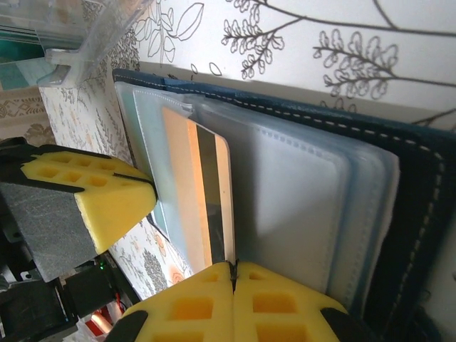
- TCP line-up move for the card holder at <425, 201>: Right 1.4 inches / up 1.7 inches
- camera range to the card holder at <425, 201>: 2.1 inches
